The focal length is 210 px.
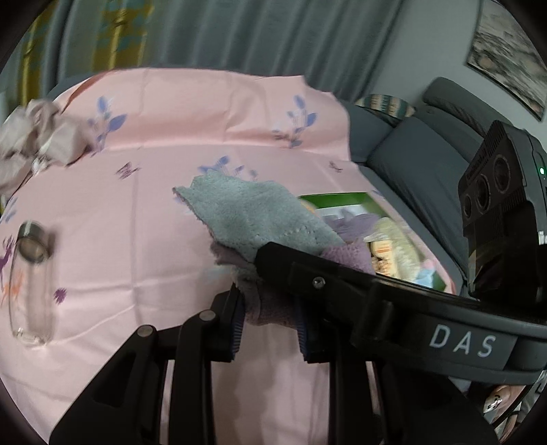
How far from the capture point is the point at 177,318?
20.8 cm

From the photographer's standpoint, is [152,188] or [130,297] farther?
[152,188]

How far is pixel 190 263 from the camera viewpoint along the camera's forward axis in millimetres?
267

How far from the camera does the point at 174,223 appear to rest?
0.997ft

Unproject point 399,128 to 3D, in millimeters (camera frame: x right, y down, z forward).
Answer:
(571, -431, 756)

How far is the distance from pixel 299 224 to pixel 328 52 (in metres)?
1.307

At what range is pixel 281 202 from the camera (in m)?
0.112

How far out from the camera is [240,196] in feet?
0.361

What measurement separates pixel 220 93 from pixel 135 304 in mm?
540

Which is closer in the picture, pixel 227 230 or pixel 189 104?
pixel 227 230

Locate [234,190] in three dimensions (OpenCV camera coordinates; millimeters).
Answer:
(-22, -18, 113)

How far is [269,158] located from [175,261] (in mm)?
380

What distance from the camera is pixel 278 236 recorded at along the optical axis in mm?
103

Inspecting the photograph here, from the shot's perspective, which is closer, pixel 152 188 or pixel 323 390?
pixel 323 390

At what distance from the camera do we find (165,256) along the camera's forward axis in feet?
0.853

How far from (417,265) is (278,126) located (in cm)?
52.8

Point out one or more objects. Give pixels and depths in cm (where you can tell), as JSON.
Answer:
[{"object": "glass bottle", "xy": [31, 274]}, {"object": "pink bedsheet", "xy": [137, 192], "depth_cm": 32.2}, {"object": "grey sofa", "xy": [427, 164], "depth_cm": 64.3}, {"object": "crumpled pale cloth", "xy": [38, 134]}]

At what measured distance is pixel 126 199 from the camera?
0.988 feet
